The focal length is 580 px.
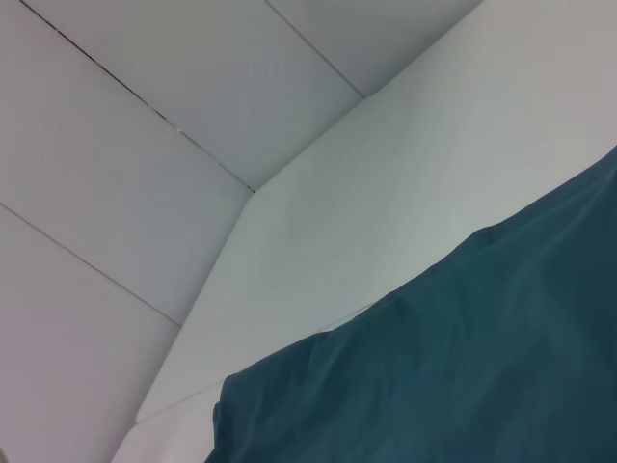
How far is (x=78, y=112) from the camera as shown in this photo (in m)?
1.176

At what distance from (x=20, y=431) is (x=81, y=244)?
0.337 m

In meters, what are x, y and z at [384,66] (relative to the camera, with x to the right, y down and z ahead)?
(0.124, -0.298, 1.043)

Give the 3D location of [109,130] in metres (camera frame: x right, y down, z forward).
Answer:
(-0.420, -0.211, 1.205)

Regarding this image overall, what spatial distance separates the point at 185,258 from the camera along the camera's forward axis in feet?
3.963

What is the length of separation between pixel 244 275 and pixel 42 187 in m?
0.415

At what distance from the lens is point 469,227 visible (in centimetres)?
52.7

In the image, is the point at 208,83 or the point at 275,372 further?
the point at 208,83

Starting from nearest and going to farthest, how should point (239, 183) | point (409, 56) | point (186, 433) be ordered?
point (186, 433) < point (409, 56) < point (239, 183)

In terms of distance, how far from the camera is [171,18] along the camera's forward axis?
1100 mm

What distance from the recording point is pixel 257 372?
689 mm

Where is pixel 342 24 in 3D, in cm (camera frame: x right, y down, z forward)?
(4.9, -36.0, 101.0)

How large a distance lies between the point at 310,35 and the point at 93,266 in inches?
22.74

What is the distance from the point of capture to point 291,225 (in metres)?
0.972

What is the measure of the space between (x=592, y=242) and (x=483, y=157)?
216mm

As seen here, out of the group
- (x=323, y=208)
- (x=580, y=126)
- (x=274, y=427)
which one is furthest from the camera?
(x=323, y=208)

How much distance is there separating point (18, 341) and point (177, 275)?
0.317 meters

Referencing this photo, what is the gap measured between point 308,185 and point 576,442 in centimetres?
77.5

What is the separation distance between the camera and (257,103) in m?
1.187

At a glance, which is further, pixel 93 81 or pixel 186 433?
pixel 93 81

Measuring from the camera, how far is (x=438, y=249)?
545 millimetres

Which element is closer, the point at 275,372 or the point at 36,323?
the point at 275,372

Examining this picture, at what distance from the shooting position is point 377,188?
2.515ft
